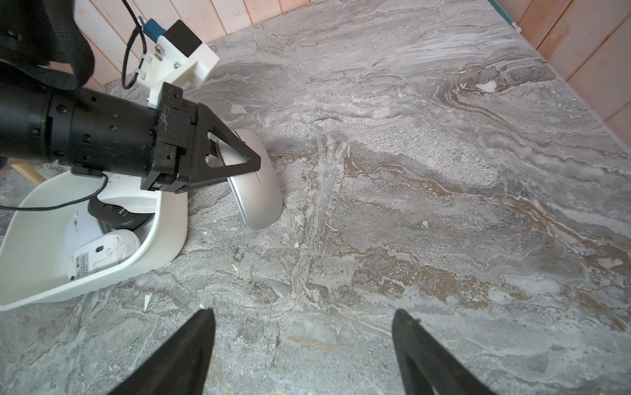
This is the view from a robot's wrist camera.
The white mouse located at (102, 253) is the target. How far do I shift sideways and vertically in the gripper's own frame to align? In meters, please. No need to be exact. 0.26 m left, 0.10 m down
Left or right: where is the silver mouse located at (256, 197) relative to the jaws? Left
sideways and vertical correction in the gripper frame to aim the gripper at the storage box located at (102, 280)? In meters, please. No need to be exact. 0.24 m left, 0.12 m down
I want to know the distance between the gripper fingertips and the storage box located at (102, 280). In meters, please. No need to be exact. 0.30 m
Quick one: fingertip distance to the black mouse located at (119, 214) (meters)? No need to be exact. 0.35 m
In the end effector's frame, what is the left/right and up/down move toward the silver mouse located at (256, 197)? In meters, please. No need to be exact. 0.05 m left, 0.03 m down
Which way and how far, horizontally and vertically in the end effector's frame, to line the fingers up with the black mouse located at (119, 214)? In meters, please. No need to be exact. 0.27 m left, 0.08 m down
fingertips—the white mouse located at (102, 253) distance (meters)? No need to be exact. 0.32 m
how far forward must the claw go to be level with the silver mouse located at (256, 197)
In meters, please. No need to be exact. 0.16 m
